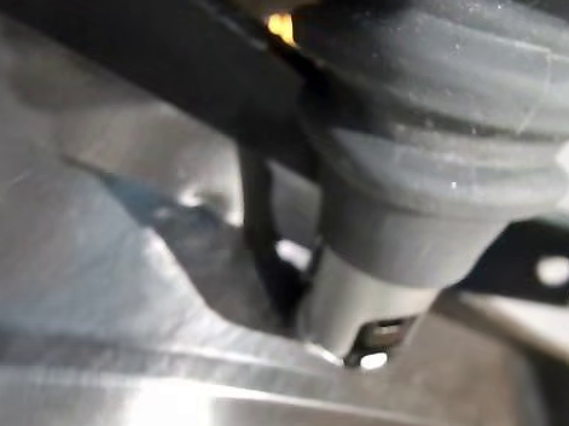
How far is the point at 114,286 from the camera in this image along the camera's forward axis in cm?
9.5

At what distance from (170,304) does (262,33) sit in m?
0.073

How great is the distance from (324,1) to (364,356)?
81 mm

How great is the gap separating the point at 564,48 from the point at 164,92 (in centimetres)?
8.6

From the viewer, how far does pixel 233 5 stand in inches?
3.08

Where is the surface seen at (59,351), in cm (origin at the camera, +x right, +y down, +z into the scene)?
(-5.5, 3.4, 8.8)

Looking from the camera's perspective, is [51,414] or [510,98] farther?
[51,414]

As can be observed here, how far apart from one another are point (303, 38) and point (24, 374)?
95 millimetres

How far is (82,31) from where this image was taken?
0.283ft

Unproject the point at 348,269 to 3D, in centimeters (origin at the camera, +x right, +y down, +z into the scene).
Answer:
(1.4, 1.2, 8.1)

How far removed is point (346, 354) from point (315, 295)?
17 mm

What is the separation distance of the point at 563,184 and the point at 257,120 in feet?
0.231

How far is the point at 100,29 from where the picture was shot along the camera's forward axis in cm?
8.5

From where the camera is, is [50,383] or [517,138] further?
[50,383]

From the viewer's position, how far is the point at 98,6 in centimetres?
8.0

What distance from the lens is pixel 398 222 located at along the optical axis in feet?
0.218

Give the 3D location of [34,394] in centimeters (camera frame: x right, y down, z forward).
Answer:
(-5.8, 4.2, 8.3)

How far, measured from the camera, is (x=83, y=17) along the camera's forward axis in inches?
3.25

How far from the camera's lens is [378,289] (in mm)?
81

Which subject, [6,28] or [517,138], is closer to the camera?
[517,138]

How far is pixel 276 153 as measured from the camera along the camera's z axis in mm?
107
